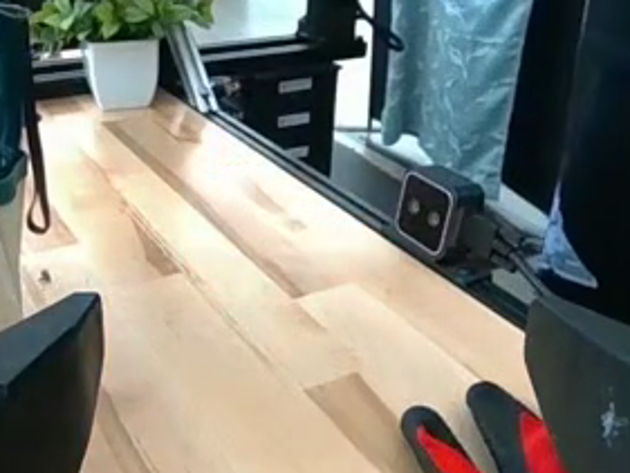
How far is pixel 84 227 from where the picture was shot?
0.517 meters

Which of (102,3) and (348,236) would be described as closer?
(348,236)

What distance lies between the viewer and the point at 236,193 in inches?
23.13

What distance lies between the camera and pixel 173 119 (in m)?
0.734

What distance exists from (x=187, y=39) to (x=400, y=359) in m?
0.461

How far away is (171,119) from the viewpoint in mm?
733

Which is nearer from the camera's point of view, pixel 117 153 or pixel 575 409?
pixel 575 409

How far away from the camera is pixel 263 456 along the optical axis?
345 mm

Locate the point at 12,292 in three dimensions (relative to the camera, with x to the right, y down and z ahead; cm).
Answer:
(-12.2, 2.3, 28.4)

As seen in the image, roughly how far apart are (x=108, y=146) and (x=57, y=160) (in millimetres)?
54

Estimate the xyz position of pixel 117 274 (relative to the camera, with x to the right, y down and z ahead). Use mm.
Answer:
(-129, 25, 465)

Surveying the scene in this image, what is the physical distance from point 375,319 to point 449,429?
4.46 inches

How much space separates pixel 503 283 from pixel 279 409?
17.9 centimetres

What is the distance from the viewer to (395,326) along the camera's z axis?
1.460 feet

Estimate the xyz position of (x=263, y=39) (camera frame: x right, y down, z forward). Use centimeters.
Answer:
(-6.8, -25.4, 92.3)

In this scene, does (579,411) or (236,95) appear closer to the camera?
(579,411)

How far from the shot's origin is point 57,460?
0.085 meters

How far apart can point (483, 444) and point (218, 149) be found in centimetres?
39.6

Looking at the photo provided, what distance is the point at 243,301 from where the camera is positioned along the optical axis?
0.450 meters

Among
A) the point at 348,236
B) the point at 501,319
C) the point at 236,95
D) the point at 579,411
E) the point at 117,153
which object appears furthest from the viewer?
the point at 236,95

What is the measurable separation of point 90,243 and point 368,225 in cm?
20.5

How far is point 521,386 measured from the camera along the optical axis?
40.8 centimetres

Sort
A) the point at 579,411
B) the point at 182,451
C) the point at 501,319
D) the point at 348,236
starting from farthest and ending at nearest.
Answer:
the point at 348,236 → the point at 501,319 → the point at 182,451 → the point at 579,411
